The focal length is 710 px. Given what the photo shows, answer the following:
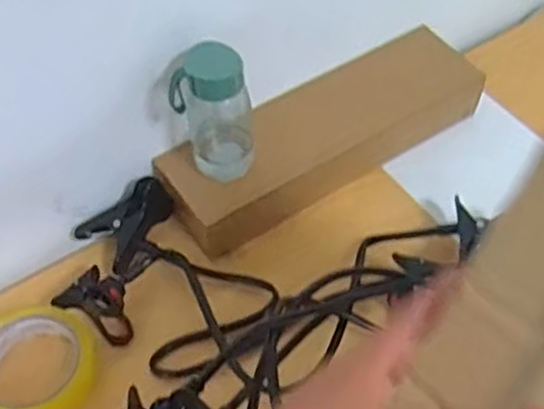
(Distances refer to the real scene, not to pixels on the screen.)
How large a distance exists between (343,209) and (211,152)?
0.585ft

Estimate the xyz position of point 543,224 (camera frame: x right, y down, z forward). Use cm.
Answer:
(13.5, 1.0, 34.6)

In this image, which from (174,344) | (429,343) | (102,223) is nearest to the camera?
(429,343)

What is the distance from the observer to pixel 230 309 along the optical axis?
0.782 metres

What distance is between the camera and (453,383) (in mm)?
345

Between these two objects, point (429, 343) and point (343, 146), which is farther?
point (343, 146)

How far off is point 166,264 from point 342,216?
0.726ft

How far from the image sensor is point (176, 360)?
0.731m

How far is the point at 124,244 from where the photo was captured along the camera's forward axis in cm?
77.3

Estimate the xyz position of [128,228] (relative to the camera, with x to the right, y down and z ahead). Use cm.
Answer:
(-15.7, 2.6, 77.7)

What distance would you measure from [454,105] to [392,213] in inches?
6.45

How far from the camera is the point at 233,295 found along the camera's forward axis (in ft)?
2.621

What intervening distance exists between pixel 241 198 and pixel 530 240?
461 millimetres

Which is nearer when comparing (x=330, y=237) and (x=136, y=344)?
(x=136, y=344)

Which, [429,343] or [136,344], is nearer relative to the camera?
[429,343]

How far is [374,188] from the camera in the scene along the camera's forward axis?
86.3cm

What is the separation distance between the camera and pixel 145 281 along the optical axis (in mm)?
760

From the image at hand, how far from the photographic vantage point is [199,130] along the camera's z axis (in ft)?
2.574

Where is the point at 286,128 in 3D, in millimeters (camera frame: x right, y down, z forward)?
(17, -88, 821)

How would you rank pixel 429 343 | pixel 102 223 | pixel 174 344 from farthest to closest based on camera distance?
pixel 102 223, pixel 174 344, pixel 429 343

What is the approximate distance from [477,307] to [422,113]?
20.88 inches

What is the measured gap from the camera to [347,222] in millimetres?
845

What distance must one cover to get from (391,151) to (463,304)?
0.537 m
